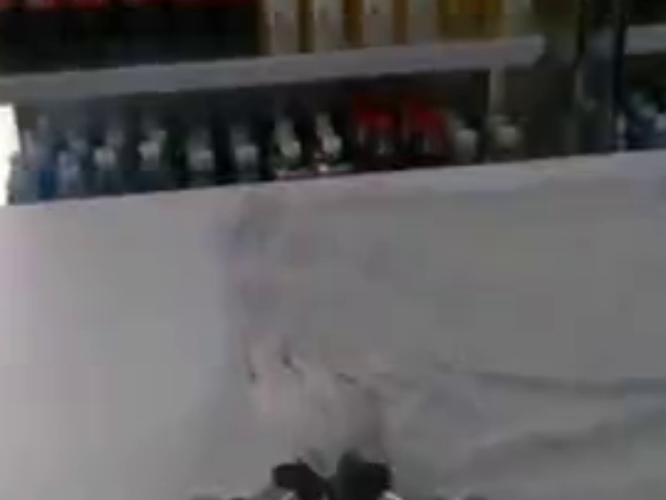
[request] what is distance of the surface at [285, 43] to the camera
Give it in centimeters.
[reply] 125.2
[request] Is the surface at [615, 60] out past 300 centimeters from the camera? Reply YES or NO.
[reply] NO
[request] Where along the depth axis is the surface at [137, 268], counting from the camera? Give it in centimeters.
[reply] 43.9
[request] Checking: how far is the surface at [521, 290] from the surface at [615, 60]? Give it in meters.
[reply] 0.924
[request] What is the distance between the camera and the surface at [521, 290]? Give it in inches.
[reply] 15.1
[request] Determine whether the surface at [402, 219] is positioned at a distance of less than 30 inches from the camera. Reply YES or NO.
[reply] YES
